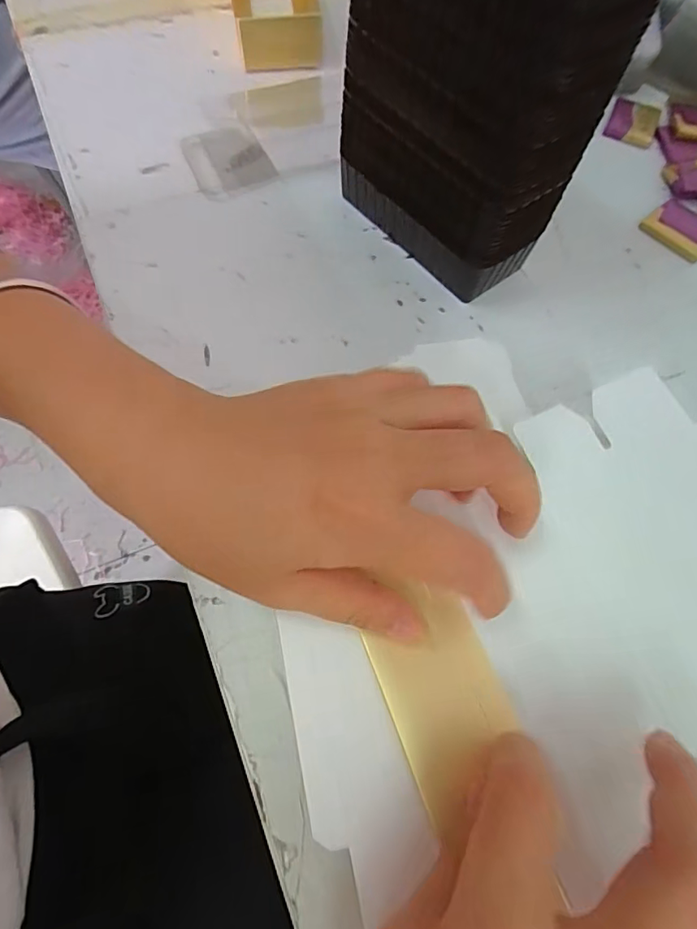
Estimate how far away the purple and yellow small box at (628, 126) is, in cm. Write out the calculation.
Opposite edges: (606, 121), (655, 137)
Real size ≈ 3.4 cm
Size in pixels = √((655 − 606)² + (137 − 121)²) = 52 px
Focal length ≈ 510 px
Distance from the camera = focal length × real size ÷ size in pixels = 510 × 3.4 ÷ 52 = 33.3 cm
